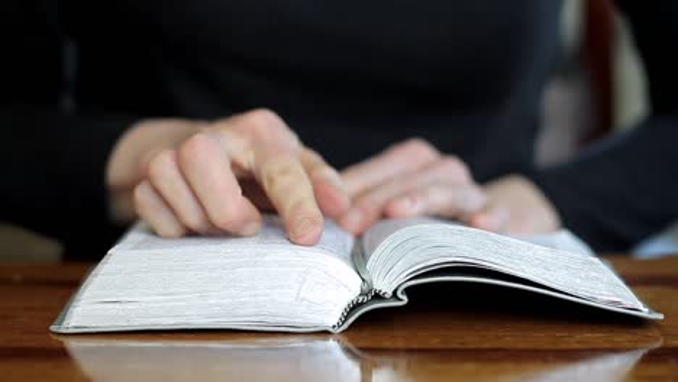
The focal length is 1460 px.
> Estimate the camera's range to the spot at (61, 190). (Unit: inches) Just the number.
37.8
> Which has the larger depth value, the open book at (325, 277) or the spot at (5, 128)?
spot at (5, 128)
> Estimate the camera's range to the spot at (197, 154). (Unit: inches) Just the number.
28.6
